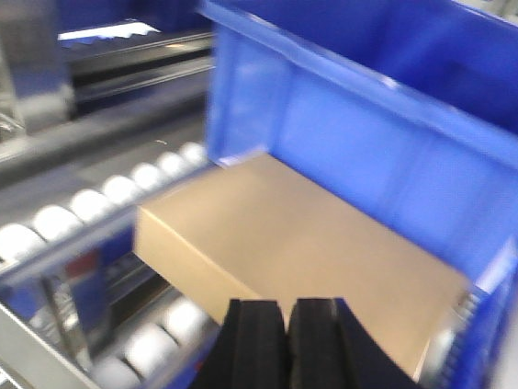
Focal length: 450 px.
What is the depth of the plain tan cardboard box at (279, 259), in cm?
33.6
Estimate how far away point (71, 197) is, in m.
0.508
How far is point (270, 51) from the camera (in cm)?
37.8
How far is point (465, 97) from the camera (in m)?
0.694
